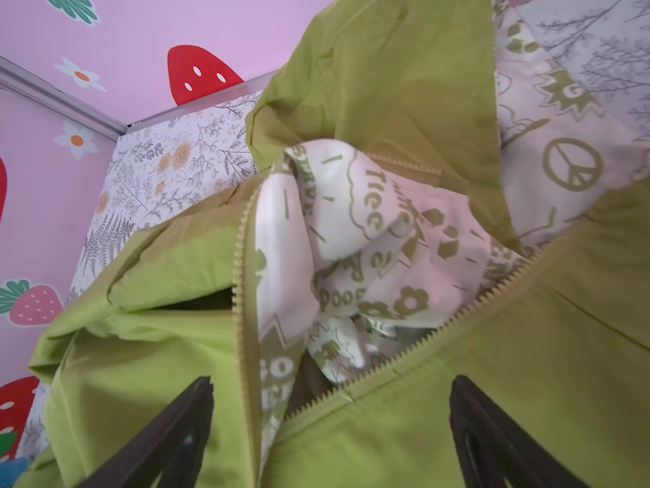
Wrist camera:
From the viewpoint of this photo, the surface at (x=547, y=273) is 13 centimeters away.
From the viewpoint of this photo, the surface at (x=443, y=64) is 19 centimeters away.
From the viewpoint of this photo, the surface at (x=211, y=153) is 35 centimeters away.
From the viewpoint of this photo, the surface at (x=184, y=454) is 8 centimeters away.
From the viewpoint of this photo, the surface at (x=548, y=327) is 12 centimeters away.
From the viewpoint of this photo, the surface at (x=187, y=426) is 8 centimeters away.
